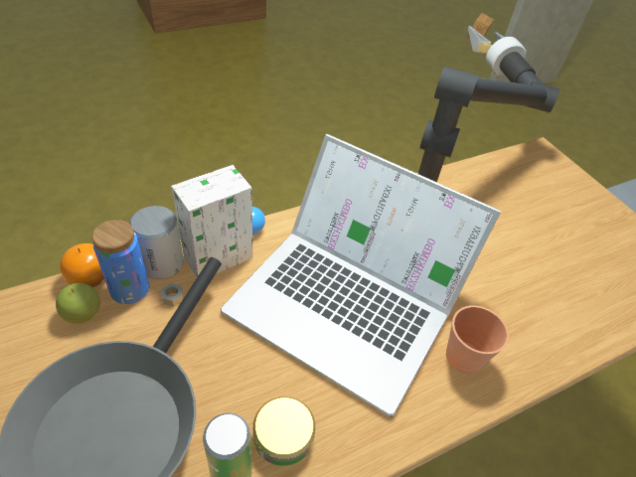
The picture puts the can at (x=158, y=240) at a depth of 0.805 m.
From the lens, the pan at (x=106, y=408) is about 0.715 m away.
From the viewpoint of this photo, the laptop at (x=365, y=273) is 0.907 m away.
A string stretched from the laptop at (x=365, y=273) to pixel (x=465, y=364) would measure 0.231 m.
